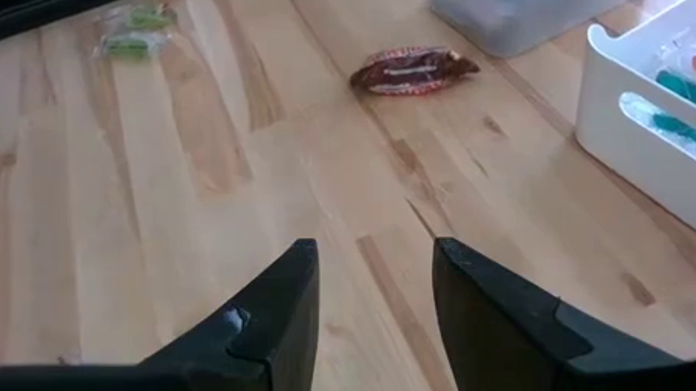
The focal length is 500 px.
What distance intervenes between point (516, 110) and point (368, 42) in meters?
0.148

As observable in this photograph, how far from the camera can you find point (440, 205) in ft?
1.066

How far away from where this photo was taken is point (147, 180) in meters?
0.372

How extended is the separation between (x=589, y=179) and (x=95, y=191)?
0.351 metres

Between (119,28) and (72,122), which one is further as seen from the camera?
(119,28)

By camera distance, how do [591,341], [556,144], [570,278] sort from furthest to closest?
[556,144]
[570,278]
[591,341]

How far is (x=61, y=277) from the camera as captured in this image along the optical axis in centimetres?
33.0

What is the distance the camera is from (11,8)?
0.545m

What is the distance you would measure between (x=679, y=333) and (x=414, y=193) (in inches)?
6.47

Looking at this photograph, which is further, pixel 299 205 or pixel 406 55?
pixel 406 55

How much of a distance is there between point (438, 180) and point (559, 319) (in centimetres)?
26.9

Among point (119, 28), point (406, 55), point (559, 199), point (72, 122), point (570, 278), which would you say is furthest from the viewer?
point (119, 28)

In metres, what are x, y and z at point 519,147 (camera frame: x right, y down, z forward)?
(0.119, -0.034, 0.344)

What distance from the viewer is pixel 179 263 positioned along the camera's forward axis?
1.064 ft

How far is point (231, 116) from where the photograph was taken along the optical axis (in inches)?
15.87

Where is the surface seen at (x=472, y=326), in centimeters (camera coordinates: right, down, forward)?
(2.1, 2.2, 8.5)

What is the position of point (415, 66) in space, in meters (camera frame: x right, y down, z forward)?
(0.052, -0.100, 0.381)

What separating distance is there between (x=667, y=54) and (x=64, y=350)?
44.2 cm

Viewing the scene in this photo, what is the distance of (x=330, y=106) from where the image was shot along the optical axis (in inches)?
15.55

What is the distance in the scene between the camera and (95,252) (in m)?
0.338

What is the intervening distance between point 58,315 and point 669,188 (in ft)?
1.242

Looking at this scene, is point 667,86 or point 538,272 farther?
point 667,86

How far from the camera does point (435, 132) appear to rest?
363mm
